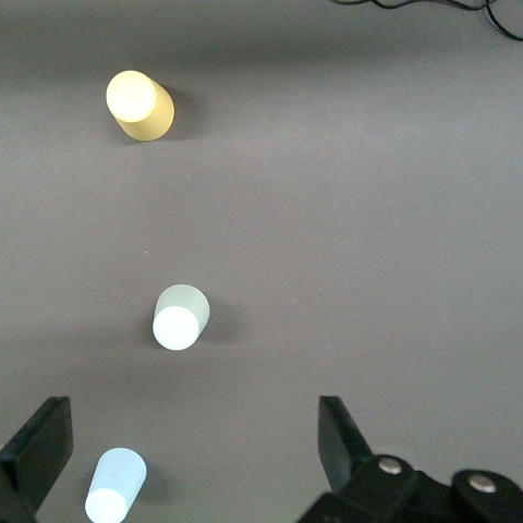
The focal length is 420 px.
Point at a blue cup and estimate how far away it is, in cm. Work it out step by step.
Pixel: (114, 487)
Edge pixels: (92, 478), (138, 495)
Size in pixels = √((138 − 92)² + (495 − 478)²) = 49 px
Real size ≈ 7.0 cm
Depth = focal length × real size ÷ size in pixels = 420 × 7.0 ÷ 49 = 60.0 cm
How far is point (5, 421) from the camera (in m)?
0.64
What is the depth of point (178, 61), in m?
0.55
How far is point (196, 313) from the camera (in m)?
0.53
